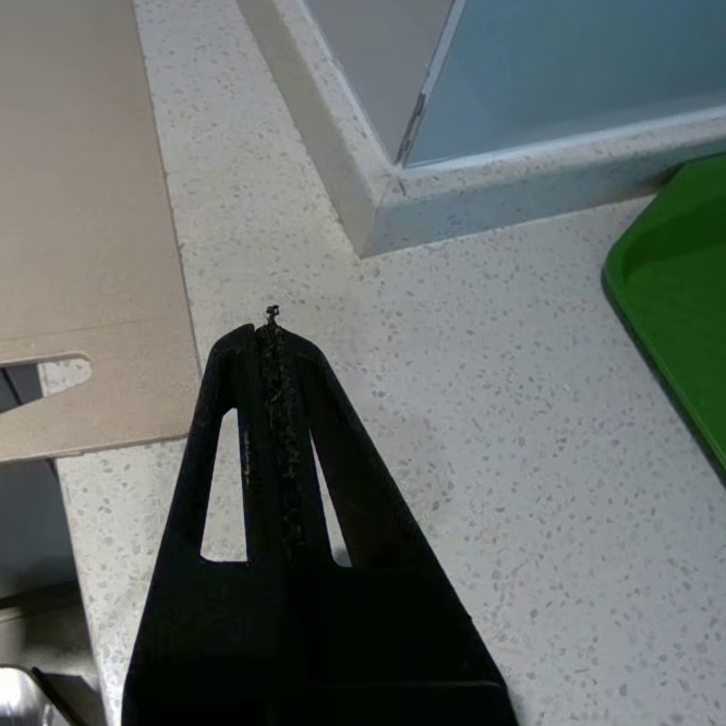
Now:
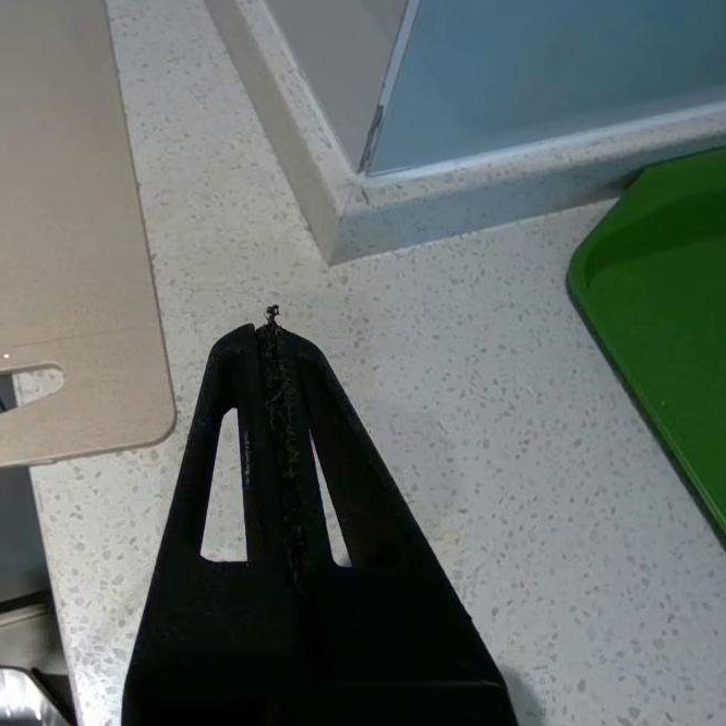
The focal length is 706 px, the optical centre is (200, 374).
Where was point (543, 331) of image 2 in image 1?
[578, 329]
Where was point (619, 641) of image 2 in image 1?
[661, 645]
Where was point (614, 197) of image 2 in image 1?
[650, 194]
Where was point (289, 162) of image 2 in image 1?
[320, 153]
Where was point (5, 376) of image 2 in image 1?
[30, 366]
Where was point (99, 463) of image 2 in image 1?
[128, 456]
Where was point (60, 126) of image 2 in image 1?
[86, 113]
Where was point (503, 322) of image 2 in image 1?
[537, 318]
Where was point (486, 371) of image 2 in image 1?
[522, 368]
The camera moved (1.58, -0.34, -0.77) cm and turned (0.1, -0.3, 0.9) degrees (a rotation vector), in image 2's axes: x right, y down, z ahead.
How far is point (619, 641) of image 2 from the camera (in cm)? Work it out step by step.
Match in image 1: (661, 645)
Lens distortion: small
With the camera's turn undone = (661, 645) rotated by (-0.1, 0.3, -0.9) degrees = (671, 640)
Shift in x = 671 - 619 = 52 px
Pixels from centre = 671 - 200 = 471 px
Depth = (focal length * move right - pixels from centre * move ahead) / shift = (706 * 1.58 - 471 * (-0.77)) / 52 = (1115.48 - (-362.67)) / 52 = 1478.15 / 52 = 28.4 cm
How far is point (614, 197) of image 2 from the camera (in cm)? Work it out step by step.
Match in image 1: (650, 194)
Lens distortion: small
With the camera's turn undone = (650, 194) rotated by (-0.1, 0.3, -0.9) degrees = (652, 188)
Shift in x = 652 - 614 = 38 px
Pixels from centre = 652 - 200 = 452 px
Depth = (focal length * move right - pixels from centre * move ahead) / shift = (706 * 1.58 - 452 * (-0.77)) / 38 = (1115.48 - (-348.04)) / 38 = 1463.52 / 38 = 38.5 cm
